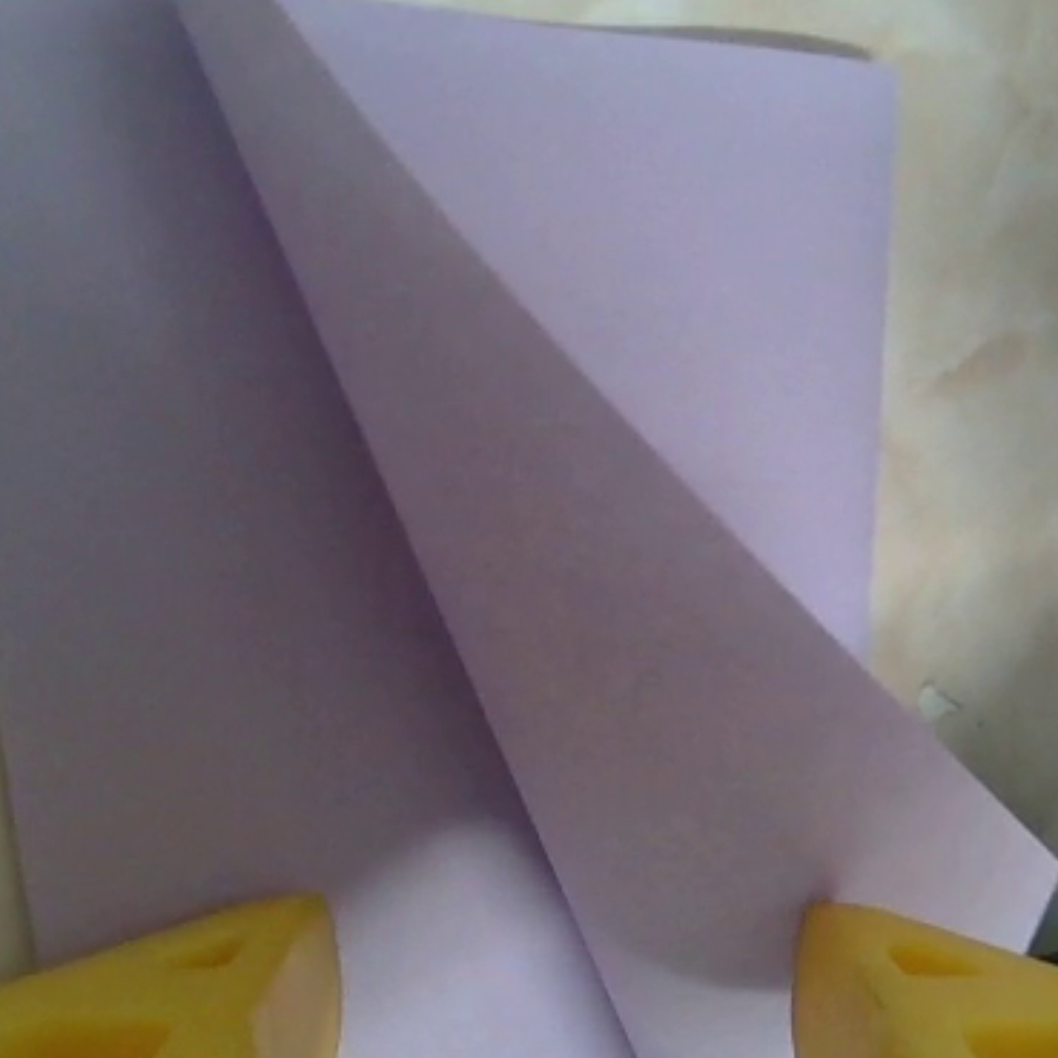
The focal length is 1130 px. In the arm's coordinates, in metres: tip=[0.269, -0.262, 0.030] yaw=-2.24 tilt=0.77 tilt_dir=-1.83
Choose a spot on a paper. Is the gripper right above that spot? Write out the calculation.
Paper: at (210, 723)
Spot straight below the gripper: (453, 889)
Error right in the picture ≈ -0.023 m
Error up in the picture ≈ 0.020 m
Picture right, in the arm's axes = (cos(yaw), sin(yaw)) = (cos(-2.24), sin(-2.24)) = (-0.620, -0.784)
Picture up, in the arm's axes = (-sin(yaw), cos(yaw)) = (0.784, -0.620)
Move = error right * picture right + error up * picture up = -0.023 * (-0.620, -0.784) + 0.020 * (0.784, -0.620) = (0.030, 0.006) m
Target = tip + move = (0.269, -0.262) + (0.030, 0.006) = (0.299, -0.256) m
Length of the move = sqrt(0.030^2 + 0.006^2) = 0.031 m
Lined up (within 0.02 m)? 0.031 >= 0.02, so no
